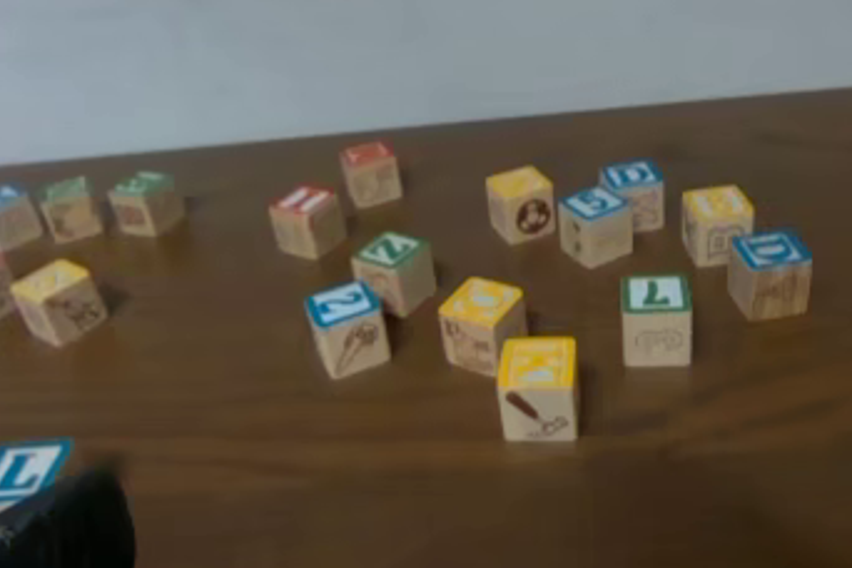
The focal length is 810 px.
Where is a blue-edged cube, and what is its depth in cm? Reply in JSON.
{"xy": [768, 262], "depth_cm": 37.5}
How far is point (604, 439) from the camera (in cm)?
33.1
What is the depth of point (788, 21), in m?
0.60
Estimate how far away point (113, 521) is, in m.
0.09
